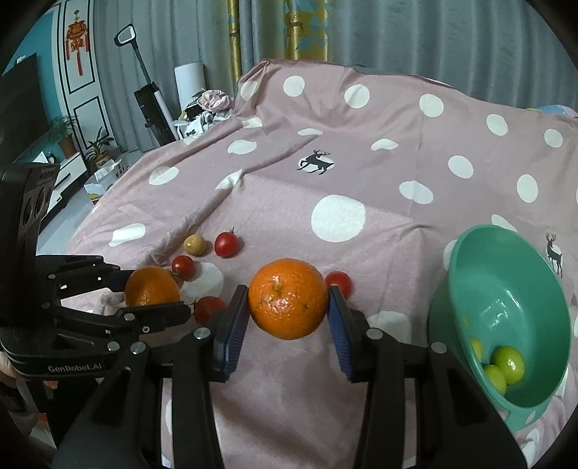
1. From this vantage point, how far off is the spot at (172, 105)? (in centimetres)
~122 cm
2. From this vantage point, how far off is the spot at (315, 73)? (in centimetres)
~50 cm
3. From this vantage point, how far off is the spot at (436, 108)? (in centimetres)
~40 cm
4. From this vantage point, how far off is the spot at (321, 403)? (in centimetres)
~13 cm
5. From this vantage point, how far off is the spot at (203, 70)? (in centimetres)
~91 cm
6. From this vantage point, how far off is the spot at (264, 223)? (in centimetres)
~30 cm
